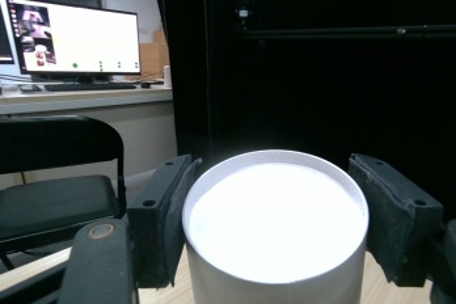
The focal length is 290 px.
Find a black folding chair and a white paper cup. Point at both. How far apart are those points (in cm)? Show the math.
Black folding chair: at (39, 197), depth ≈ 103.4 cm
White paper cup: at (277, 227), depth ≈ 8.0 cm
Difference in the image plane ≈ 76.8 cm
Depth difference = 103.4 - 8.0 = 95.4 cm
Distance = √(difference in the image plane² + depth difference²) = √(76.8² + 95.4²) = 122.5 cm
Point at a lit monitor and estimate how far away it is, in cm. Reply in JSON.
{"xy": [75, 34], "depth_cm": 151.2}
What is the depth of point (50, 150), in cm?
81.4
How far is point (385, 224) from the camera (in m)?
0.08
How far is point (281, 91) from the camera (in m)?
1.25
